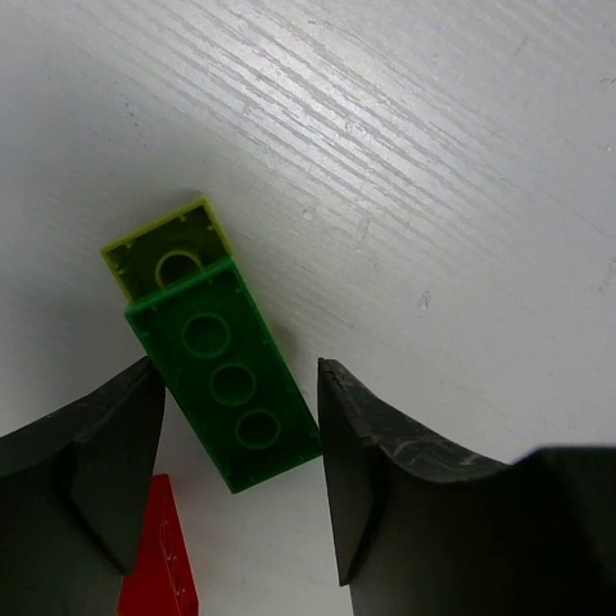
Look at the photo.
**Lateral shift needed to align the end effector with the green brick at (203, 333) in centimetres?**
0.9 left

